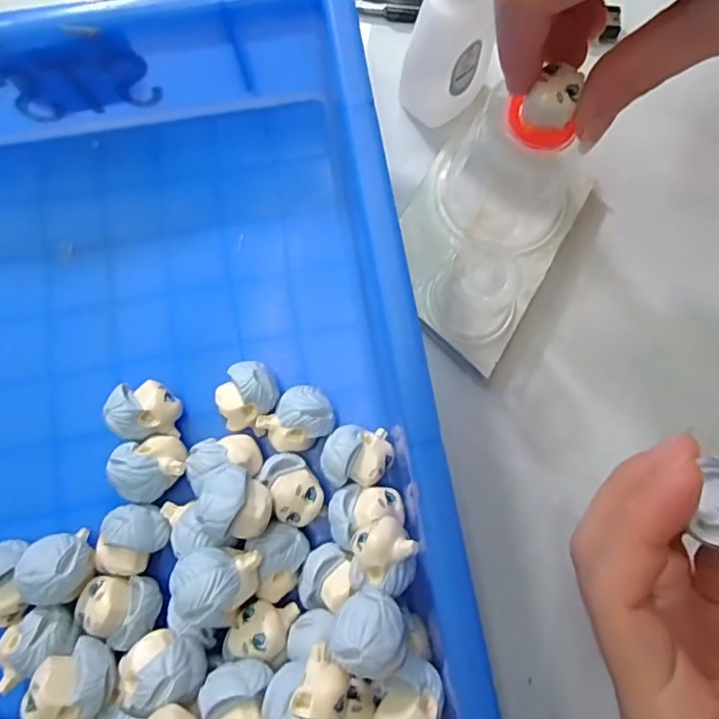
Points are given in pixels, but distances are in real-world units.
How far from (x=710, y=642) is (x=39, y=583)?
8.49 inches

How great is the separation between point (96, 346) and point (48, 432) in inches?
1.57

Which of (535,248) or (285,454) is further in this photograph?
(535,248)

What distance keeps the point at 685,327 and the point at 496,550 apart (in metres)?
0.13

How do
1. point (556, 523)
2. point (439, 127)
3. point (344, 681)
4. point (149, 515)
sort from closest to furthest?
point (344, 681) < point (149, 515) < point (556, 523) < point (439, 127)

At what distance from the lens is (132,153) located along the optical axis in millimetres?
263

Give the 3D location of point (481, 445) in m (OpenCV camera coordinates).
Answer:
(0.052, 0.037, 0.245)

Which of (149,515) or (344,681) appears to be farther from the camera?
(149,515)

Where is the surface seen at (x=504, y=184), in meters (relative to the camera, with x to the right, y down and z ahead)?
(0.065, -0.079, 0.248)

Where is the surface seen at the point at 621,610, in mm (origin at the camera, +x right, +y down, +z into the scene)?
(67, 64, 148)

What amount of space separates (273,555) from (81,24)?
0.690ft

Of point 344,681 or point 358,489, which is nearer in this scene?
point 344,681

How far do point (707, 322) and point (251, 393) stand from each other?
20.2 cm

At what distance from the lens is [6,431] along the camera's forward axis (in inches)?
9.48

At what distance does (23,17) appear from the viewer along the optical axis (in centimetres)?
20.8

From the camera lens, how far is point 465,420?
24.7 centimetres

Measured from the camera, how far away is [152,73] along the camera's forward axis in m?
0.24

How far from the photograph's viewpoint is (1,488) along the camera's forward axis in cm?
23.6

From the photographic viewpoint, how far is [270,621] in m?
0.21

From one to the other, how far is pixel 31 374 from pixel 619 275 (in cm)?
26.3

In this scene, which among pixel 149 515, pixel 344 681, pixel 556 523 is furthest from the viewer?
pixel 556 523

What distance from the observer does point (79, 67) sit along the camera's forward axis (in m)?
0.23

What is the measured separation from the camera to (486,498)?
242mm
